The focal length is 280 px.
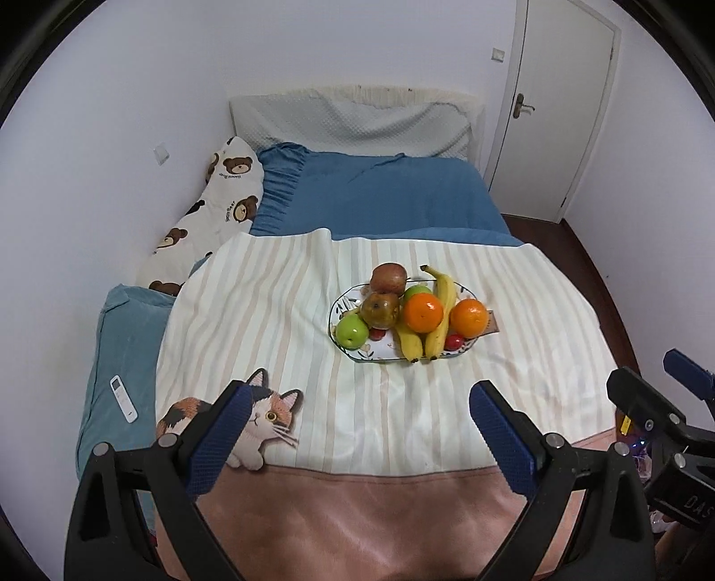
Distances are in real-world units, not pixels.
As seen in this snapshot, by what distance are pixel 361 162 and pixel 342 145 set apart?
212 millimetres

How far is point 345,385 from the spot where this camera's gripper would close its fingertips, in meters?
0.283

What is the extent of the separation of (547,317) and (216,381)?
58.2 centimetres

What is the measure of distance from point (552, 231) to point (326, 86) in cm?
200.1

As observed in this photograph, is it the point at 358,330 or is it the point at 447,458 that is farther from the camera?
the point at 358,330

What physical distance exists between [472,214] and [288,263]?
937mm

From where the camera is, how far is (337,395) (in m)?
0.385

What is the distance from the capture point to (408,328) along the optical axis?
0.432 m

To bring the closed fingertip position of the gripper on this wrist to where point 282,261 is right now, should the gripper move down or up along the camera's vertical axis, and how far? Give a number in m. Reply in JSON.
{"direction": "up", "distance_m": 0.121}

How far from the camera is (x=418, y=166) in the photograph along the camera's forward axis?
1.373 m

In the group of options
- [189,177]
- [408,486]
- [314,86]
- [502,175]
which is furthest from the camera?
[502,175]

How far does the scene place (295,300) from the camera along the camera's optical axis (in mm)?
475

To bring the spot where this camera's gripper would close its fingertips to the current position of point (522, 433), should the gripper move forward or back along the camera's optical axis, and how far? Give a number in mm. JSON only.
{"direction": "back", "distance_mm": 60}

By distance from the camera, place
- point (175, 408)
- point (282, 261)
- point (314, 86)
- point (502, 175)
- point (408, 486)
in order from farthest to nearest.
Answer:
point (502, 175)
point (314, 86)
point (282, 261)
point (175, 408)
point (408, 486)

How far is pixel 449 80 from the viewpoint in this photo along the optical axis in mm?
1126

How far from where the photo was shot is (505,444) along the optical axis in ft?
0.249

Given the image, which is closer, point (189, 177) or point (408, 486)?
point (408, 486)

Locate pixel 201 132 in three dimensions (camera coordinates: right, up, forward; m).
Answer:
(-0.805, 0.869, 1.020)

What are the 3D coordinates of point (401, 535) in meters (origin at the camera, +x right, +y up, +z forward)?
(0.055, -0.310, 0.265)

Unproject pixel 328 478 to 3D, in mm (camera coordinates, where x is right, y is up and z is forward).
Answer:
(-42, -238, 316)

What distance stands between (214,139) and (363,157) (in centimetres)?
86.8

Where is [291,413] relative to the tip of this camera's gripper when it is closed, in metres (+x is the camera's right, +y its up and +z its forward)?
(-0.098, -0.125, 0.234)

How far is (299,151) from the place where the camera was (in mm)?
1408

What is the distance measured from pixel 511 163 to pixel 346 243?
169.9 centimetres

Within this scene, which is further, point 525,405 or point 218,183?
point 218,183

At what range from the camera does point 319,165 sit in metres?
1.369

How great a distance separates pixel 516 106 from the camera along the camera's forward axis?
1180 millimetres
